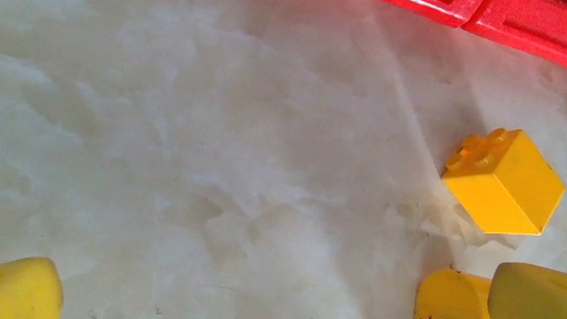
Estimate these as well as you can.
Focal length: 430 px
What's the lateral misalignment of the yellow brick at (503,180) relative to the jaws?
right 102 mm
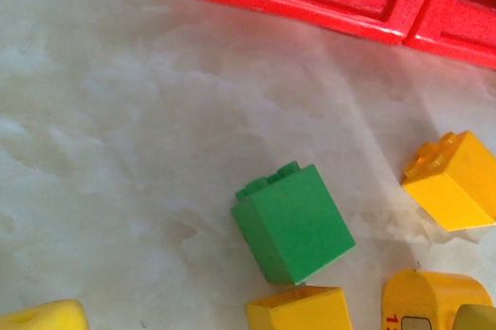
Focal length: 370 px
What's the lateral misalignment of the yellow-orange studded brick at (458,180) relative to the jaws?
right 91 mm
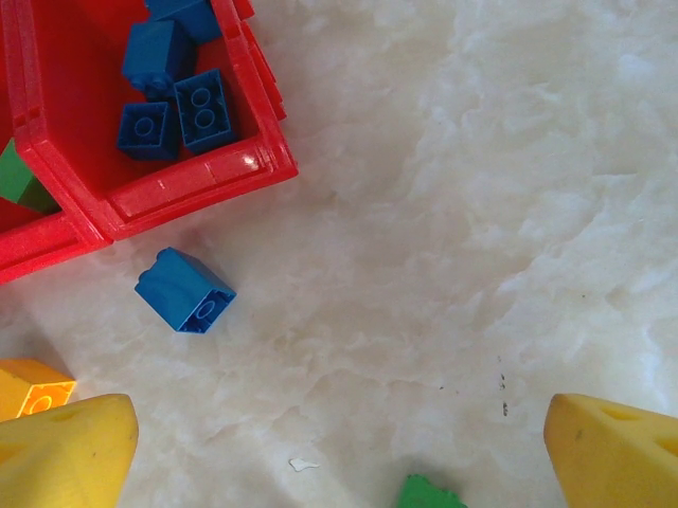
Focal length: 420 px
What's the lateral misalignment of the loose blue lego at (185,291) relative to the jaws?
left 84 mm
